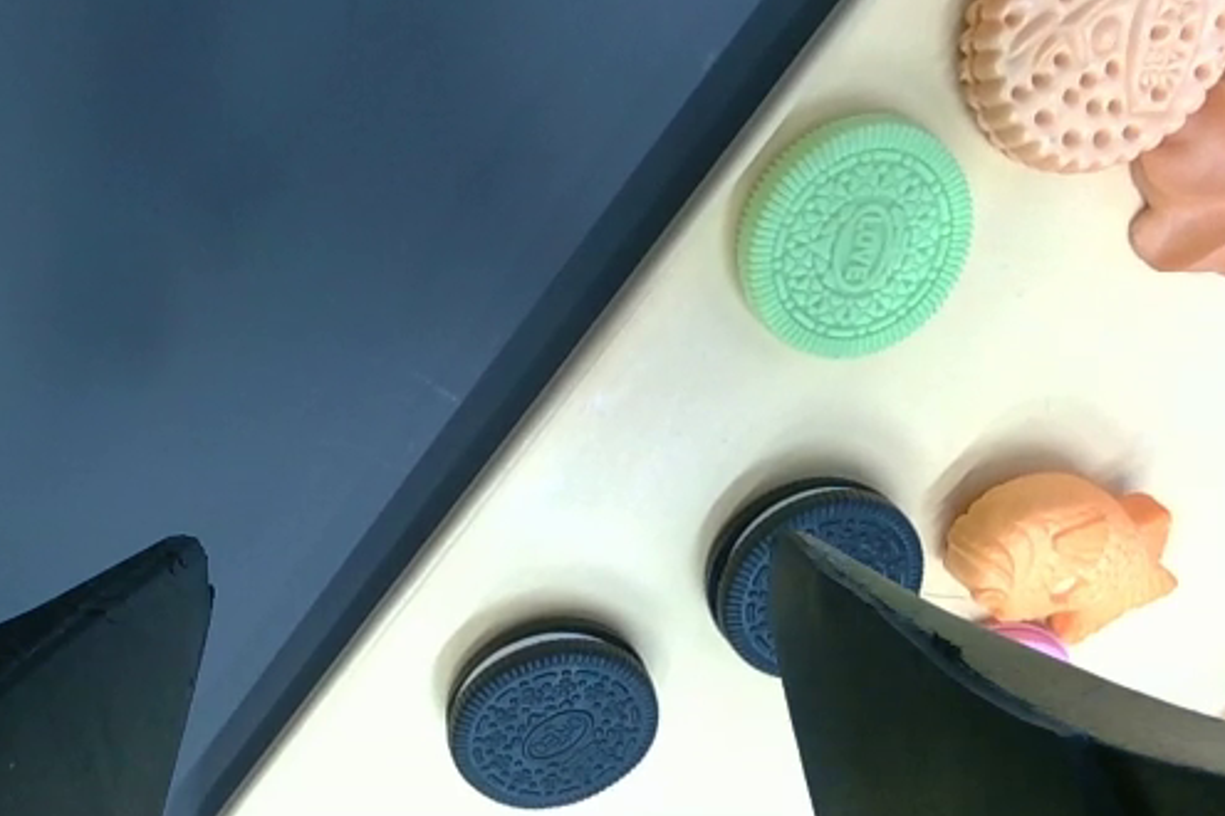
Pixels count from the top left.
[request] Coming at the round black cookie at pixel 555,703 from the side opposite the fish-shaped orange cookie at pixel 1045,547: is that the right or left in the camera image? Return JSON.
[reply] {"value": "left"}
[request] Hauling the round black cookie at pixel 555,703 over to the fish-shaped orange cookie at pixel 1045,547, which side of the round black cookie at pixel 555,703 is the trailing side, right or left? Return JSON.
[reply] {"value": "left"}
